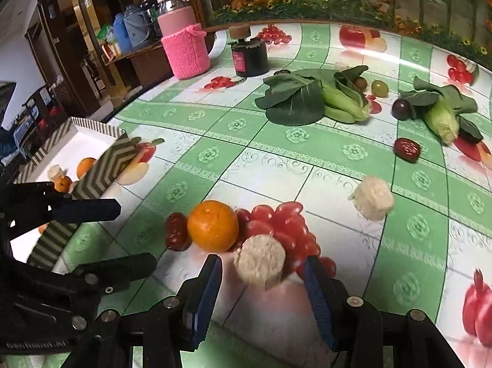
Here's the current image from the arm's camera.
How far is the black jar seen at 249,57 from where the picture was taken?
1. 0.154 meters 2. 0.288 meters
2
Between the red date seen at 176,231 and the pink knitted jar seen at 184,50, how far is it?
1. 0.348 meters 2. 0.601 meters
1
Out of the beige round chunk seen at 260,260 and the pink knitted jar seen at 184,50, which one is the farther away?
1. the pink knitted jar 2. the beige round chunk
1
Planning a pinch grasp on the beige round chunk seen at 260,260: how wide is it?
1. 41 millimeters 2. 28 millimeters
2
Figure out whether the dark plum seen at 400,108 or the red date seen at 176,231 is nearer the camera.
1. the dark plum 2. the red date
2
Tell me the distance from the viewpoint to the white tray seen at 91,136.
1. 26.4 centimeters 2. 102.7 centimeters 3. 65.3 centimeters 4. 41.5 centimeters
1
